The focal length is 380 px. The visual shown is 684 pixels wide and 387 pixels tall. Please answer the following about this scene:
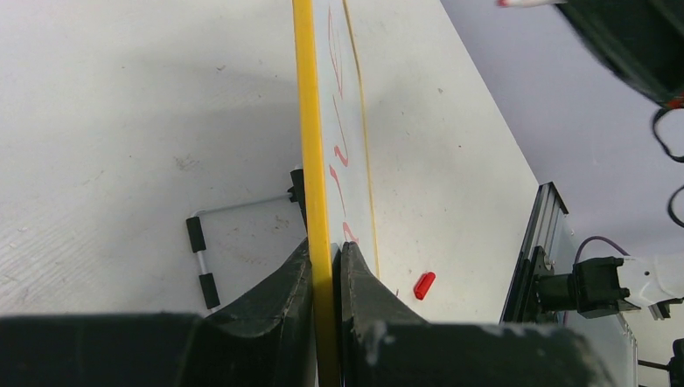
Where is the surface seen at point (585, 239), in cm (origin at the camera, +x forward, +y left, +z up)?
(88.7, -58.1, -11.1)

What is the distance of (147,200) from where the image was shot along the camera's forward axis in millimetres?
277

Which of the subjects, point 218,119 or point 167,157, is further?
point 218,119

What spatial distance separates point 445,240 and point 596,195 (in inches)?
20.02

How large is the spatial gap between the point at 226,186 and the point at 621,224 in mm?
877

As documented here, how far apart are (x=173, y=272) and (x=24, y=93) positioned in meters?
0.150

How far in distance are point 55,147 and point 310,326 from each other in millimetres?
246

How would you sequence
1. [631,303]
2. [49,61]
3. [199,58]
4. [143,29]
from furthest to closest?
[631,303] → [199,58] → [143,29] → [49,61]

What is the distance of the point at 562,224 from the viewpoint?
854 mm

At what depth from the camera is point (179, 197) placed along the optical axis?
294 mm

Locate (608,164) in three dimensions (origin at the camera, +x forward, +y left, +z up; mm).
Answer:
(769, -548, 59)

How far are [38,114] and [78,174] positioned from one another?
0.044 meters

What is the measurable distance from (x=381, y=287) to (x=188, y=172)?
25.1 cm

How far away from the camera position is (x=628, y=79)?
207 millimetres

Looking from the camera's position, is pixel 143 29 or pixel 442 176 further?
pixel 442 176

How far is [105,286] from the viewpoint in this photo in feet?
0.804

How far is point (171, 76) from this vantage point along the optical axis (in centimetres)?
31.6

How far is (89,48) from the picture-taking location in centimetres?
27.9

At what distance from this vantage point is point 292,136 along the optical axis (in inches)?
15.22

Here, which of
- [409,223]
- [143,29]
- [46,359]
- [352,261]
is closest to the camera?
[46,359]

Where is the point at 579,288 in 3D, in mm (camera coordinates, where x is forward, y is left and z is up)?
(587, -376, -151)

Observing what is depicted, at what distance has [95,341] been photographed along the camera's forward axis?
0.032 metres
